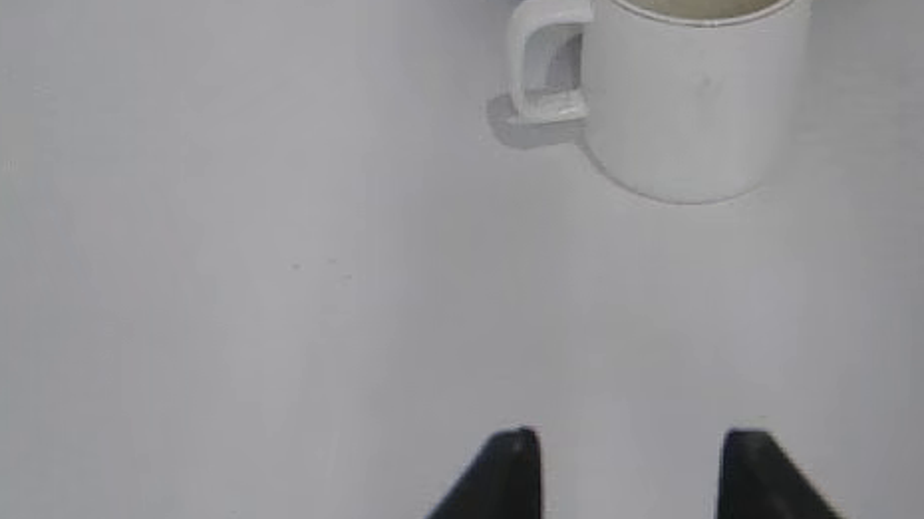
Question: Sliding a ruler held flat across the picture from its bottom edge upward, which of the handle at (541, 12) or the white cup does the ruler reach first?
A) the handle B) the white cup
Answer: B

Question: If the frame stays fixed, which way must the picture move to put the white cup in the centre, right or left?
A) right B) left
Answer: B

Question: Within the frame, could more equal-width items be lined up side by side to the right of the white cup than to its left?
A) no B) yes
Answer: A

